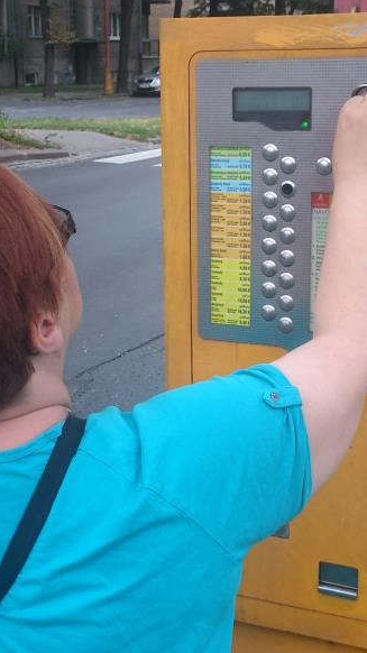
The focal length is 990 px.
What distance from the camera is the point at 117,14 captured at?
139 ft

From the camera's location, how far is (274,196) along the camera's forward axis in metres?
1.59

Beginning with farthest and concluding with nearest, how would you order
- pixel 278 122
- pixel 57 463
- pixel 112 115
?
pixel 112 115
pixel 278 122
pixel 57 463

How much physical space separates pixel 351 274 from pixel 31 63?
3907 cm

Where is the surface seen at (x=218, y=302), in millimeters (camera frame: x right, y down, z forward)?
(60, -41, 1698)

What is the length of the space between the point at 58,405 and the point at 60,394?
0.01 m

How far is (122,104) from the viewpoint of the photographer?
94.8 feet

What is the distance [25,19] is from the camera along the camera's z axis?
3798cm

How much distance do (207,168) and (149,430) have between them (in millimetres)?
732

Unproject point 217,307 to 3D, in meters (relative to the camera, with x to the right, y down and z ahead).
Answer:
(0.06, -0.03, 1.70)

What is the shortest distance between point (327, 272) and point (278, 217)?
0.40 metres

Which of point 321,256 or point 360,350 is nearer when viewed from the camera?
point 360,350

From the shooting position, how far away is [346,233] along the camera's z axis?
124cm

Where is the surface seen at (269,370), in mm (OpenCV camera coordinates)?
(95, 49, 1089)

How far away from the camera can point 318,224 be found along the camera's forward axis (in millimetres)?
1565

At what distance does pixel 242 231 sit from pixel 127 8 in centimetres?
3303

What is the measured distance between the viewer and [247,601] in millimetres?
1764

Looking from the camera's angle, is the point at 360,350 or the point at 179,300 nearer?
the point at 360,350

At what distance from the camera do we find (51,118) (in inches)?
876

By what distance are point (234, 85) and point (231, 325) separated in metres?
0.40

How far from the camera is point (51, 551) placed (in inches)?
38.5

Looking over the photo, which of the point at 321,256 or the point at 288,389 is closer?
the point at 288,389

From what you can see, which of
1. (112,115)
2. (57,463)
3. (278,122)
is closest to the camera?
(57,463)
